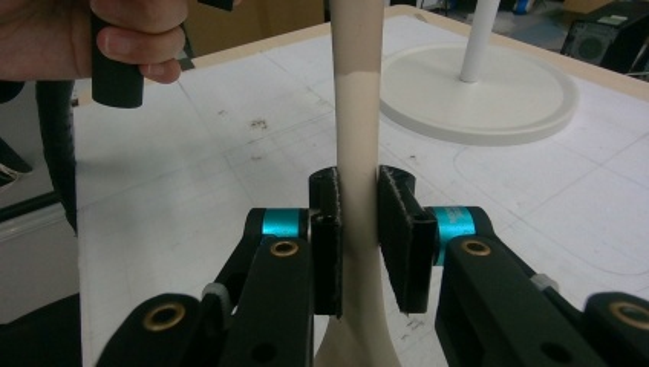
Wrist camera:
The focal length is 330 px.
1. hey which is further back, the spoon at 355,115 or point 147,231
point 147,231
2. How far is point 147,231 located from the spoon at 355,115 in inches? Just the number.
8
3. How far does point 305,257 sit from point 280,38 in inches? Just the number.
22
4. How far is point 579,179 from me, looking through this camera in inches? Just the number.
10
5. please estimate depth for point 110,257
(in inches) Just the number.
9
